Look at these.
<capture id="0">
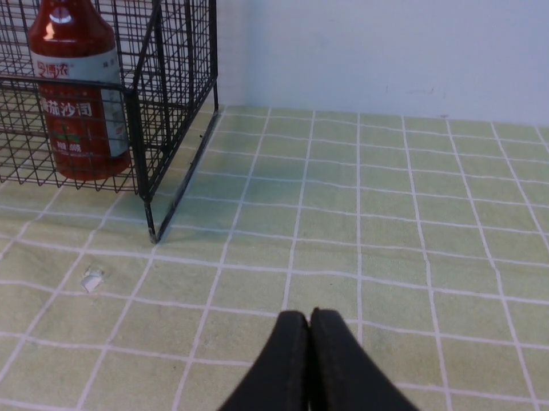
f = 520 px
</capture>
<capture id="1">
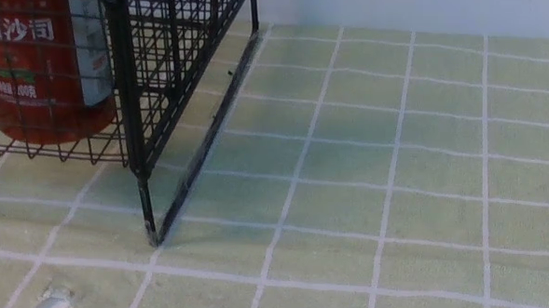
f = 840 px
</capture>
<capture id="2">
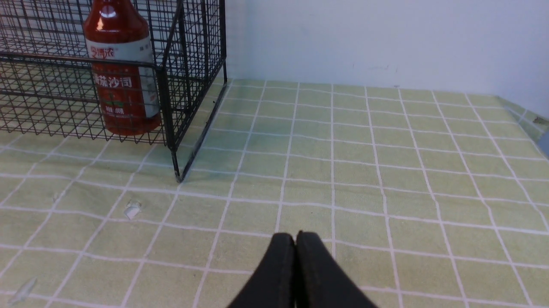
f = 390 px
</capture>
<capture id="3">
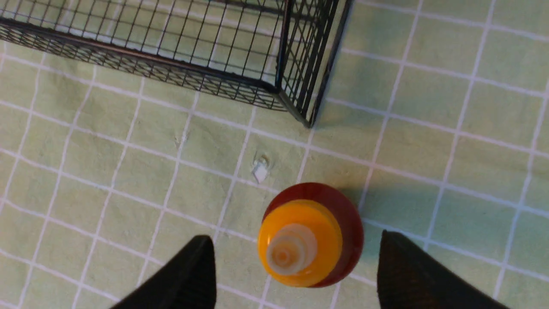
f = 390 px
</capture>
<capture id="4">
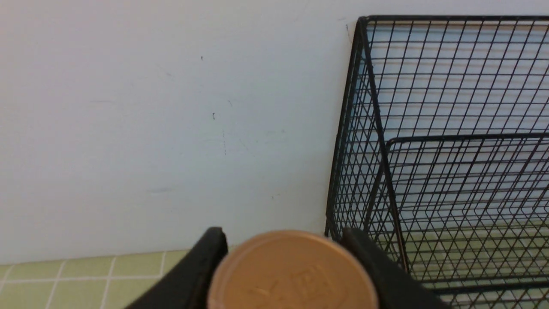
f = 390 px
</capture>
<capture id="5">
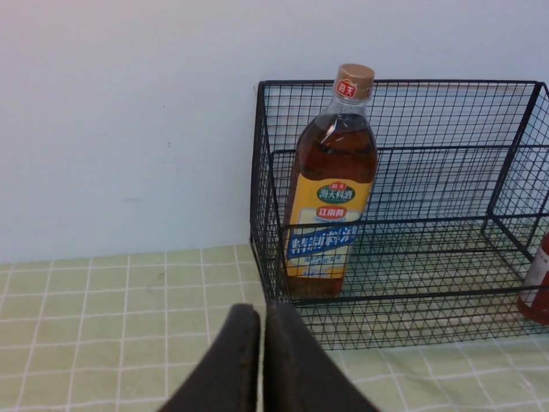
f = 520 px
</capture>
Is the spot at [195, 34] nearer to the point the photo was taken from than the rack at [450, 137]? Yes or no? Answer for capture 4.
yes
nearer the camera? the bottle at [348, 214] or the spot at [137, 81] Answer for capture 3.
the bottle at [348, 214]
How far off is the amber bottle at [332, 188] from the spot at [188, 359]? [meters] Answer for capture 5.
0.240m
